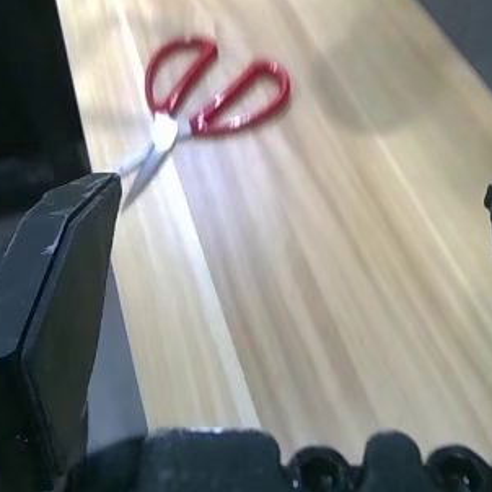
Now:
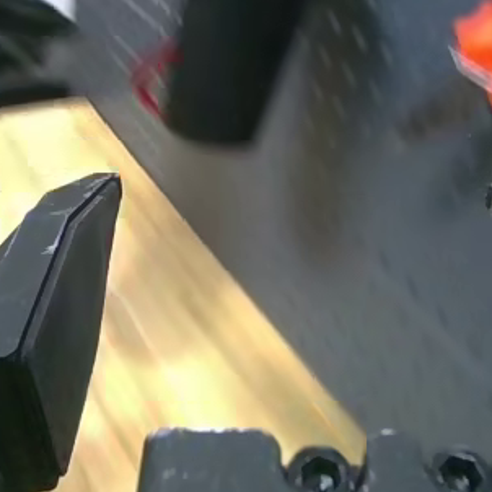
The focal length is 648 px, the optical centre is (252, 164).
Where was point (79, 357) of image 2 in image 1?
on the gripper
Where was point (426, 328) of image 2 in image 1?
out of view
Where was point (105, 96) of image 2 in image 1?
out of view
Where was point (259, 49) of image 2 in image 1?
out of view
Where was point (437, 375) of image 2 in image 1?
out of view
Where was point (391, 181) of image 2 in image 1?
out of view
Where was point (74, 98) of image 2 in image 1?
out of view
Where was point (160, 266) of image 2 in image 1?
[378, 37]
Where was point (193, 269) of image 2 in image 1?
[414, 42]
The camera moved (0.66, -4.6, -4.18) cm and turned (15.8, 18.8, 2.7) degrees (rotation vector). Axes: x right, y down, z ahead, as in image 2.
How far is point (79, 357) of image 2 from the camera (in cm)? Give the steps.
Same point in image 1: it moves with the camera, so can't triangulate
Depth by eye ≈ 9.7 cm
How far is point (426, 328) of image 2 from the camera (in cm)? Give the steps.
Same point in image 1: out of view, so can't triangulate
Depth by eye ≈ 38.9 cm
